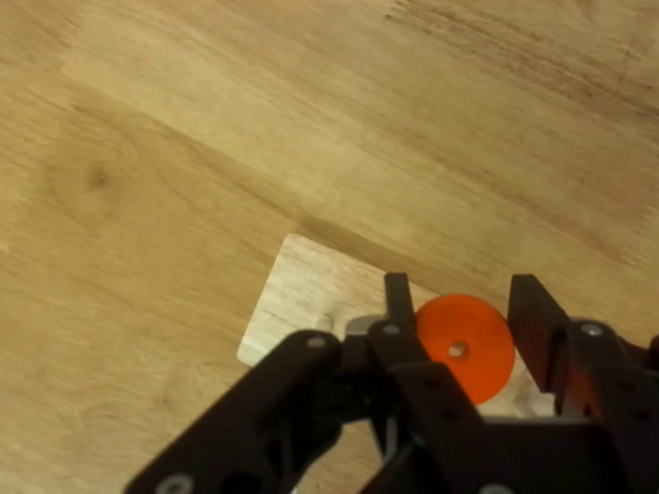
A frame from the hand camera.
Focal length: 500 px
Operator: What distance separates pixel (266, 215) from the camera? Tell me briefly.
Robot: That's 8.2 inches.
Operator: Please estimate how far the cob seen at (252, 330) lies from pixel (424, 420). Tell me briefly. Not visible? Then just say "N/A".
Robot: N/A
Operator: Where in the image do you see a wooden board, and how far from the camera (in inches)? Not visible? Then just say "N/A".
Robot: (304, 285), 7.7 inches
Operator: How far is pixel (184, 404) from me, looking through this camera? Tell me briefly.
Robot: 8.3 inches from the camera.
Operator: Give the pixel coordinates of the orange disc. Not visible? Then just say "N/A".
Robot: (482, 343)
